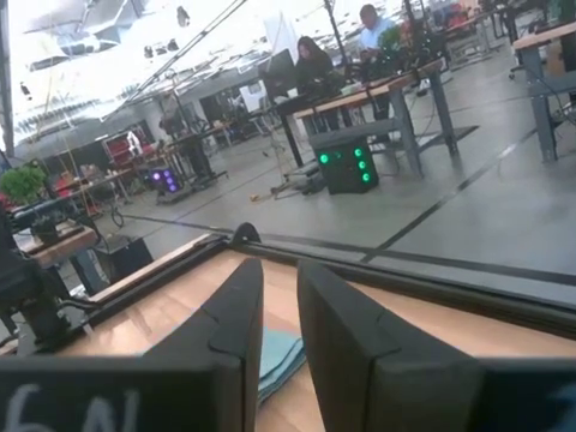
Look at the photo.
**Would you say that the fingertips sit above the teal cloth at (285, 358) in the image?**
Yes.

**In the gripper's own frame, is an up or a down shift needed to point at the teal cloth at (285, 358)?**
Down.

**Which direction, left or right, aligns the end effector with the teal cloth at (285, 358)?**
Right.

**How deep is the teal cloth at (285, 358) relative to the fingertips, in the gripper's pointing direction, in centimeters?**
22 cm.

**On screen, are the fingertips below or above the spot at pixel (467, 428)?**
Above.

